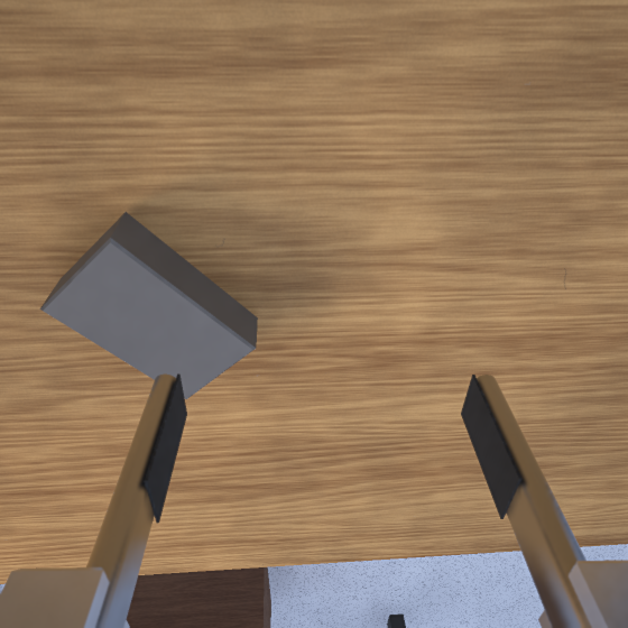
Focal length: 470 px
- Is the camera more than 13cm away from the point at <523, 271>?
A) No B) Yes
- B
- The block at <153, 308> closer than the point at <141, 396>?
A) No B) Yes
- B
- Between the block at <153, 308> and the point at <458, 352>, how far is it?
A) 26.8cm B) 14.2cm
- B
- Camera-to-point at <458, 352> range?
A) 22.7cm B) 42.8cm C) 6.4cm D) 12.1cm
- A
